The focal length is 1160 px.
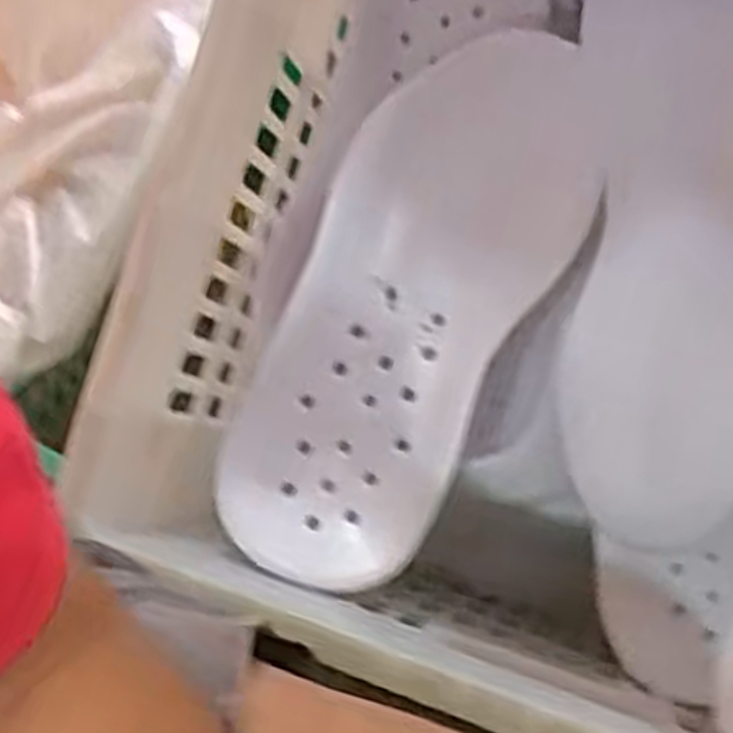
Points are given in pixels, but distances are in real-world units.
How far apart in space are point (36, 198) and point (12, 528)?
562 mm

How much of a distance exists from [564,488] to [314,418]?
0.141 metres

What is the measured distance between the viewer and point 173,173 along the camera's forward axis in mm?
546

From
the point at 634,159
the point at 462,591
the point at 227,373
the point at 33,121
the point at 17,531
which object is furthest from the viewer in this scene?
the point at 33,121

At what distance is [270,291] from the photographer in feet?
2.156

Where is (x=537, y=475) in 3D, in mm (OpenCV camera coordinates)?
(91, 58, 614)

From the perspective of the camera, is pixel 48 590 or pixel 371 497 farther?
pixel 371 497

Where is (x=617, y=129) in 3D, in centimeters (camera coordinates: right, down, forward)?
(12.9, -12.1, 60.4)

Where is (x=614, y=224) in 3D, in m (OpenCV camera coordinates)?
(0.125, -0.071, 0.587)

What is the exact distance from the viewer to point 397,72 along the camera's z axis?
0.646m

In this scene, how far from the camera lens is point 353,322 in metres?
0.592

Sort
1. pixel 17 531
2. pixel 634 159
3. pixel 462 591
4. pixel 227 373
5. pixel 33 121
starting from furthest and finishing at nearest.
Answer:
pixel 33 121 > pixel 462 591 > pixel 227 373 > pixel 634 159 > pixel 17 531

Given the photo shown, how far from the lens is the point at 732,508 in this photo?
56.5 cm

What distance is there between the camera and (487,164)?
627mm

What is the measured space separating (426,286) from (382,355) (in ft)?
0.139

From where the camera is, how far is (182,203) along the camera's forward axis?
0.554m

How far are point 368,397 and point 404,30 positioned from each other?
217mm

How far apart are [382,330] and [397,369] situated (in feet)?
0.069

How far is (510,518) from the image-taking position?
0.691m

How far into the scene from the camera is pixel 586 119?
23.93 inches

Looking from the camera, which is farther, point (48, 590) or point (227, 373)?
point (227, 373)

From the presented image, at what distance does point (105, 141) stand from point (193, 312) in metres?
0.271

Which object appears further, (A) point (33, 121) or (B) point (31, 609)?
(A) point (33, 121)
